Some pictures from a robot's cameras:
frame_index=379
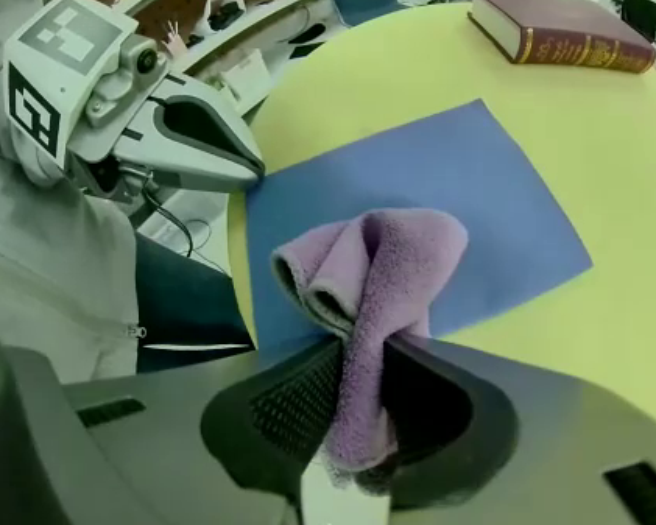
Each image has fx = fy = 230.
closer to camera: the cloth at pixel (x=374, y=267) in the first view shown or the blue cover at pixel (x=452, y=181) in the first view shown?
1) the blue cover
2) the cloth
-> 2)
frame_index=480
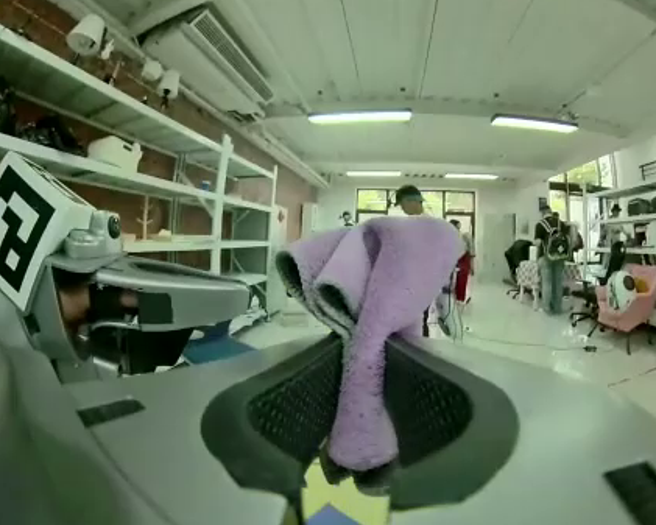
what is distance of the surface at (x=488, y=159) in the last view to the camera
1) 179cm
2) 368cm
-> 2)
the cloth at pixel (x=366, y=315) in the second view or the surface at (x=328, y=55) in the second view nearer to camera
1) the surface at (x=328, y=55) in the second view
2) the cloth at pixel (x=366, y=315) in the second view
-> 2)
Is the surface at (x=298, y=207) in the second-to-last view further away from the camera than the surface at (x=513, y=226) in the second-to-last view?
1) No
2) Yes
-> 2)
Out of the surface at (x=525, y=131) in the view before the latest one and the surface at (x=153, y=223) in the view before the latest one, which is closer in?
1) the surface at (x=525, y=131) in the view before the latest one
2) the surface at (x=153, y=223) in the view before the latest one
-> 1)
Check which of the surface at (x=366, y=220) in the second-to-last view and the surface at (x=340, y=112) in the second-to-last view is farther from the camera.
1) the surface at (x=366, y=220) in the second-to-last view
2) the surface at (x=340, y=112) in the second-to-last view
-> 2)
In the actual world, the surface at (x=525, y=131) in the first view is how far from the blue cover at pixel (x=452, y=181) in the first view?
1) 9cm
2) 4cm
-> 1)
